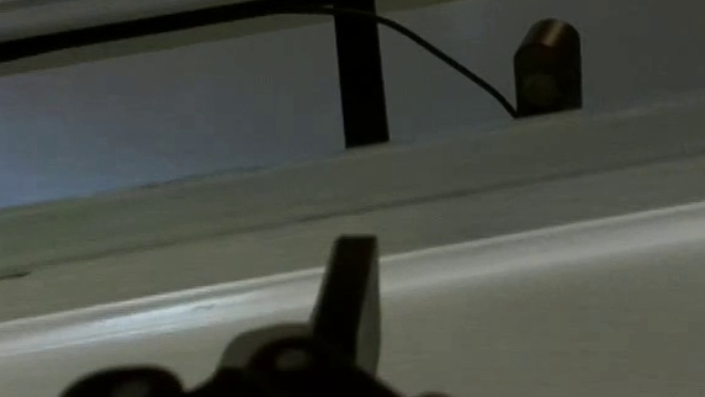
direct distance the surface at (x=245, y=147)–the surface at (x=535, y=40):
116.5 cm
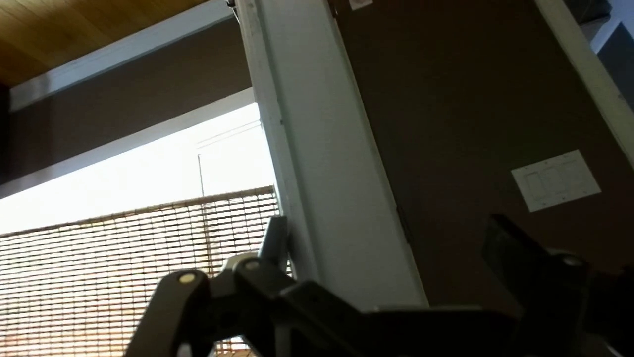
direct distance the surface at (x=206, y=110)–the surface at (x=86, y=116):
61.6 cm
